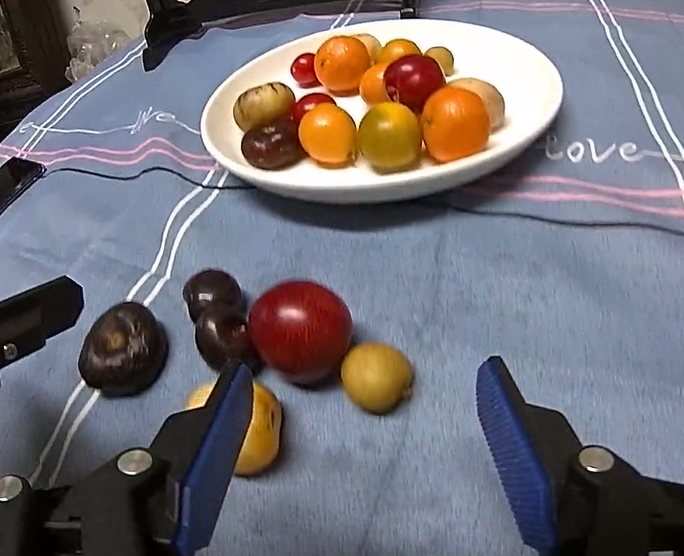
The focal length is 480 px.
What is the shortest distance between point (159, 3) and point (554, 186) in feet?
1.882

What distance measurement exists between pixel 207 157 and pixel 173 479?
1.012ft

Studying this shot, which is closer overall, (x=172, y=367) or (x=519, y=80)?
(x=172, y=367)

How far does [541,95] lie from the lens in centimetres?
28.4

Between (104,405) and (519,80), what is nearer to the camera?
(104,405)

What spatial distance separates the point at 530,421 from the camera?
0.089 m

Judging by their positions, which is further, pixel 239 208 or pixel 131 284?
pixel 239 208

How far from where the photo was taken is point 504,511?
14.6cm

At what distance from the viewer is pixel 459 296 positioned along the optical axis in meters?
0.214

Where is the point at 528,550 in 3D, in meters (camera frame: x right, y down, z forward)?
(0.062, 0.095, 0.135)

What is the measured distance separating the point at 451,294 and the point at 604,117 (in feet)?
0.619

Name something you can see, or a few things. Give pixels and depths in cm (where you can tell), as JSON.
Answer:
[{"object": "red plum", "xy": [299, 331], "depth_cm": 17.9}, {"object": "white plate", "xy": [518, 150]}]

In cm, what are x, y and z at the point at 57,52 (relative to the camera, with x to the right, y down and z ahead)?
(-101.2, -76.6, 130.9)

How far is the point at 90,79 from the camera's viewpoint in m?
0.537

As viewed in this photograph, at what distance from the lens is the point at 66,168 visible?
1.269ft

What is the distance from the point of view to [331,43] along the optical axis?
339 mm

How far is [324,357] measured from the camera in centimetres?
18.1

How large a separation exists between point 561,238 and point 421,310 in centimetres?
8.4
